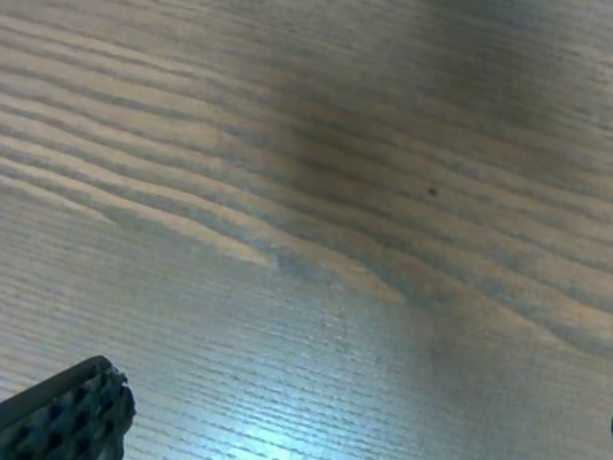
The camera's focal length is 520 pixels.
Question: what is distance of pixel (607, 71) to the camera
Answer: 23.0 centimetres

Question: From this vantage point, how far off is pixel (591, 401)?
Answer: 21.7 centimetres

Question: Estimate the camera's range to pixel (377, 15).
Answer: 24.5 centimetres

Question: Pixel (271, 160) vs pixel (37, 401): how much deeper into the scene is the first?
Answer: 15.9 centimetres

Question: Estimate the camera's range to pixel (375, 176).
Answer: 23.8 centimetres

